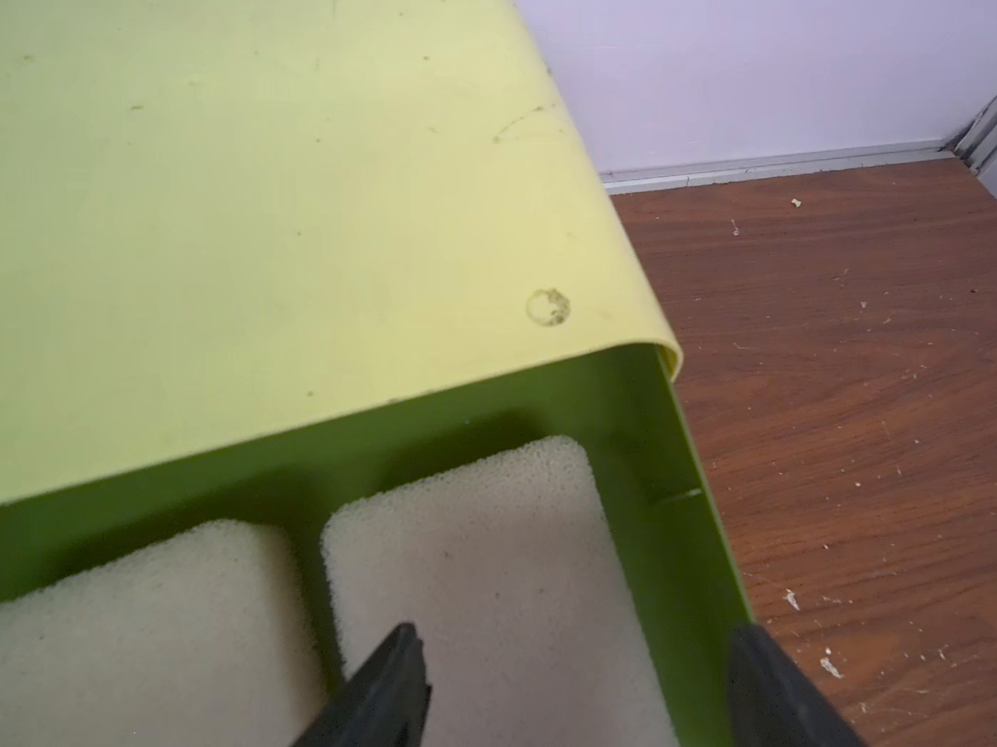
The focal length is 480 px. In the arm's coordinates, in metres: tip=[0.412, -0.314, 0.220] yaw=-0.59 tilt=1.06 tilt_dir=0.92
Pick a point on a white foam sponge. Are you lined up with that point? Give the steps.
White foam sponge: pixel (479, 547)
Going straight down, the gripper lands at: (558, 639)
Gap right in the picture ≈ -0.020 m
Gap up in the picture ≈ 0.018 m
Picture right, in the arm's axes = (cos(yaw), sin(yaw)) = (cos(-0.59), sin(-0.59)) = (0.831, -0.556)
Picture up, in the arm's axes = (-sin(yaw), cos(yaw)) = (0.556, 0.831)
Move = gap right × picture right + gap up × picture up = -0.020 × (0.831, -0.556) + 0.018 × (0.556, 0.831) = (-0.007, 0.026) m
Target = tip + move = (0.412, -0.314) + (-0.007, 0.026) = (0.405, -0.288) m
Length of the move = √((-0.007)² + 0.026²) = 0.027 m
Lined up (within 0.02 m)? 0.027 ≥ 0.02, so no
